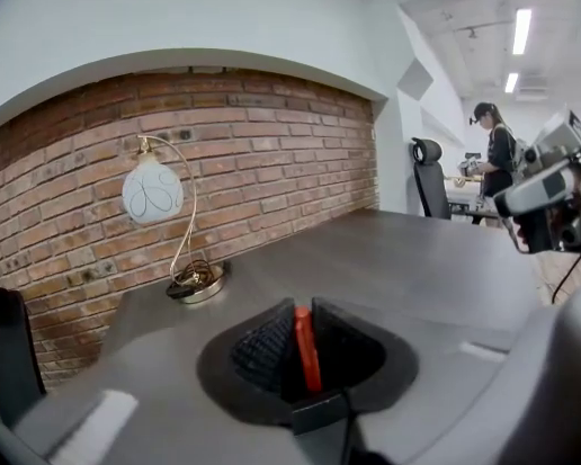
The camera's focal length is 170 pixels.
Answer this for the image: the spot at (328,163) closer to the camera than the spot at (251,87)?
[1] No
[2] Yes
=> [1] No
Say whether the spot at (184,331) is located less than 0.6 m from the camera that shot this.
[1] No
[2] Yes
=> [2] Yes
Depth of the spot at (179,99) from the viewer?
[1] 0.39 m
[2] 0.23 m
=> [1] 0.39 m
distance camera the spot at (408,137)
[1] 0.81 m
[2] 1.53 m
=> [1] 0.81 m
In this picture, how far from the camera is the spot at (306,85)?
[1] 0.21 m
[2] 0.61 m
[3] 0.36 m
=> [2] 0.61 m
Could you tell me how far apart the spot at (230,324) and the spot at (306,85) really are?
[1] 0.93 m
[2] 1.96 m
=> [1] 0.93 m
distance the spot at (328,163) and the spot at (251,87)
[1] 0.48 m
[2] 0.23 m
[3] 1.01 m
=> [1] 0.48 m
